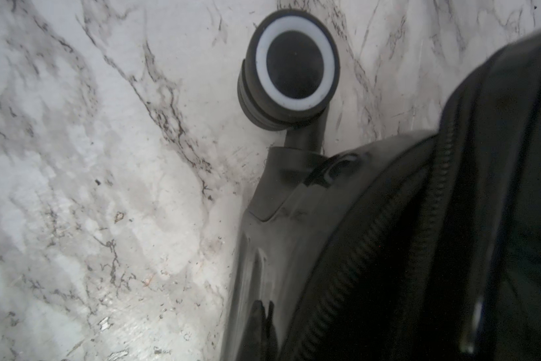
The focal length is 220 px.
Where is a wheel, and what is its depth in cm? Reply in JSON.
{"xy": [289, 70], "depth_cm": 11.3}
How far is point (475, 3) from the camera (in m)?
0.246
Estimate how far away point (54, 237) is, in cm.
12.5
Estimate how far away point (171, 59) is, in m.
0.139
